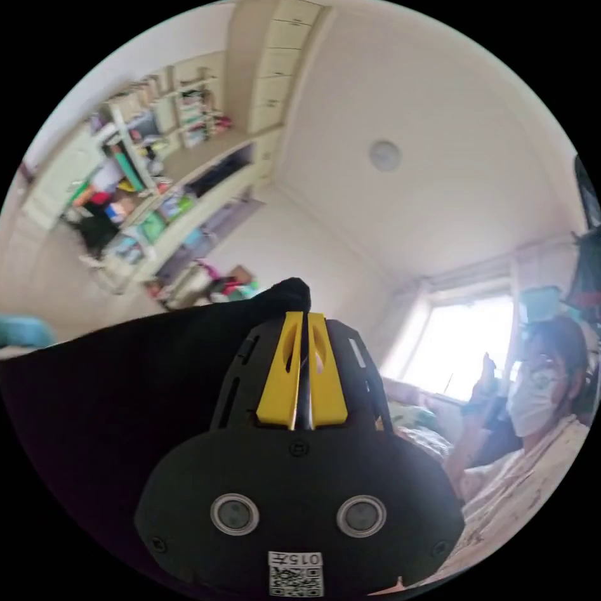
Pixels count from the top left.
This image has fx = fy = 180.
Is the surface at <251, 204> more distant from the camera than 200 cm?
Yes
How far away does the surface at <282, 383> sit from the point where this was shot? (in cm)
7 cm
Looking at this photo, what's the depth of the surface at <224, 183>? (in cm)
233 cm
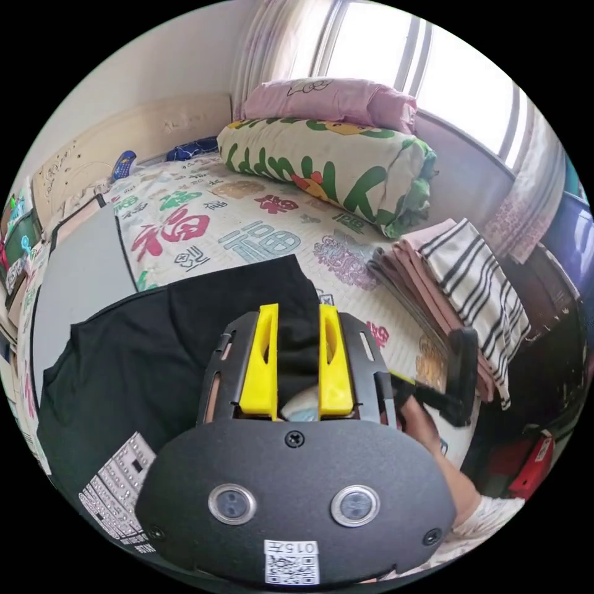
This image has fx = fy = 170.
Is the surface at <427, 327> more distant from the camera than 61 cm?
No
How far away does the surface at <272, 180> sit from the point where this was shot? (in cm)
67 cm
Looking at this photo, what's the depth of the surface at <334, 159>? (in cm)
41 cm
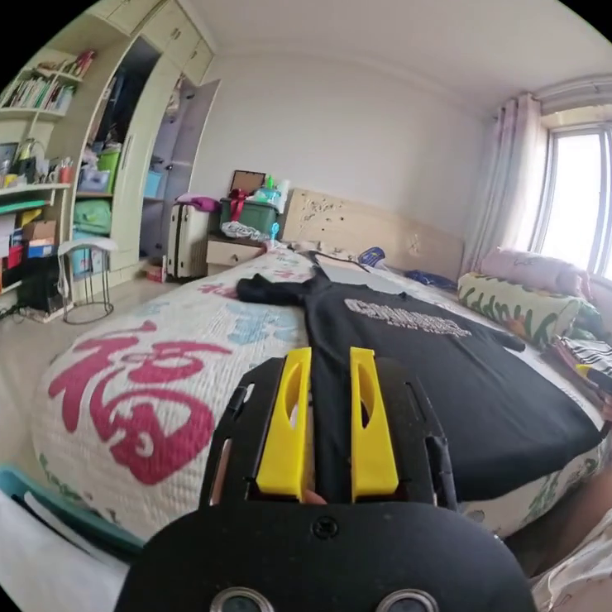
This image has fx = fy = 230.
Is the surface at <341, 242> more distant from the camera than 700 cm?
No
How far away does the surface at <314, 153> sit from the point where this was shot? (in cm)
245 cm
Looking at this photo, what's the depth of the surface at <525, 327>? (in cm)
106 cm
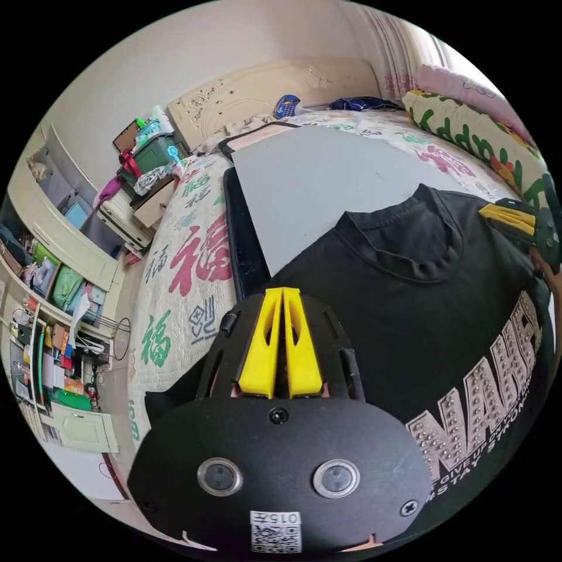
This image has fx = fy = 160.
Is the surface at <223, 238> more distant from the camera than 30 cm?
Yes
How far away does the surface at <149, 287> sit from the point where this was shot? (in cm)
40 cm
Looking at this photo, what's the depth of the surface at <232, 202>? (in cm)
45 cm
